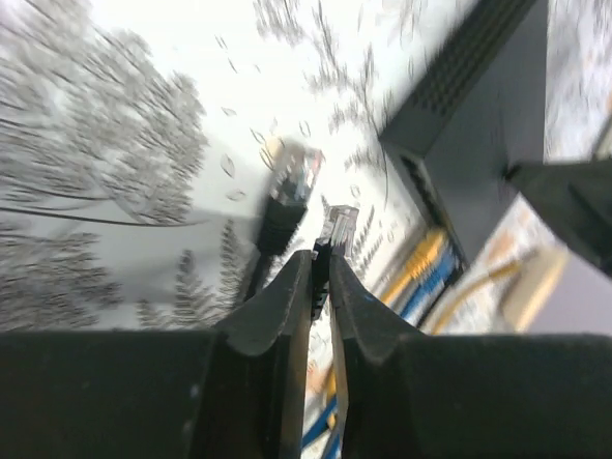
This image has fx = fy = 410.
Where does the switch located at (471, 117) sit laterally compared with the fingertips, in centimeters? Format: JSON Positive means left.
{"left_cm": -6.8}

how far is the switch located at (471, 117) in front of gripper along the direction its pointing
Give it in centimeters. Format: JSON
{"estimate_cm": 6.9}

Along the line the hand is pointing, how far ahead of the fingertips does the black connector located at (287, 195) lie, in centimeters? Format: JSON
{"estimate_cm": 2.2}

